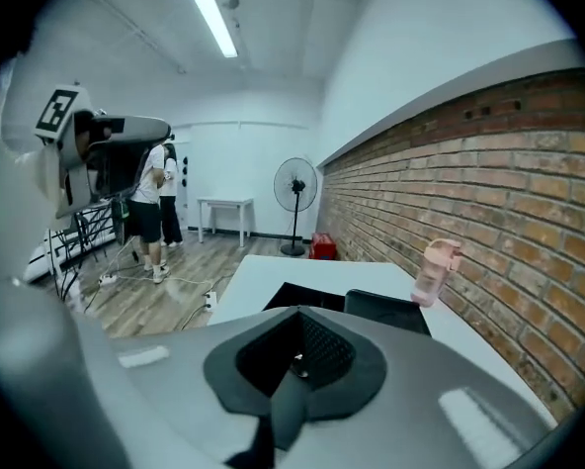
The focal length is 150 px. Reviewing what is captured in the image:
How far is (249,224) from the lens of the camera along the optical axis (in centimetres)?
313.8

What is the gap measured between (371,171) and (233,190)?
2636 mm

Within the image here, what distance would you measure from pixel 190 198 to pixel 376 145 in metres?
3.46

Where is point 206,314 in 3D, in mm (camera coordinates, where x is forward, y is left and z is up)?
(1084, 732, -668)

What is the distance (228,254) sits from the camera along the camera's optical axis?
2213mm

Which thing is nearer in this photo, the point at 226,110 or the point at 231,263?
the point at 231,263

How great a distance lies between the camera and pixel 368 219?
1.05 meters

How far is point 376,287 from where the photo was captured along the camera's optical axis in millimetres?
411

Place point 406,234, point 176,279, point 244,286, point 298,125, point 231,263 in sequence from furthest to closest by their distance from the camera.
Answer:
point 298,125 → point 231,263 → point 176,279 → point 406,234 → point 244,286

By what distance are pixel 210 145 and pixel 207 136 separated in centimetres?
23.8

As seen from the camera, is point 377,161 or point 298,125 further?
point 298,125

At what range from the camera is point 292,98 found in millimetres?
2316

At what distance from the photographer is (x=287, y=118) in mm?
2457

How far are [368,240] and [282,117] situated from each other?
281.8 cm

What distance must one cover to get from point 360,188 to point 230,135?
2739mm

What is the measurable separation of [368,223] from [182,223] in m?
3.74

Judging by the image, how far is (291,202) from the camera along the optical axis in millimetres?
2590

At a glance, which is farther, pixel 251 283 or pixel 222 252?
pixel 222 252

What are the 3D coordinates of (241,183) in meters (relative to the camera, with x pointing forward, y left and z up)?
(2.852, 1.028, 1.021)

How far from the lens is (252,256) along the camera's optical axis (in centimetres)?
51.6

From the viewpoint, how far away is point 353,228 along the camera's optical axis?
1.29 m

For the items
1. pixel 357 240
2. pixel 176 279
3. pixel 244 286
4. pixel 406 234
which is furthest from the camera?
pixel 176 279

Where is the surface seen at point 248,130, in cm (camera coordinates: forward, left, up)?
(251.4, 87.2, 202.4)
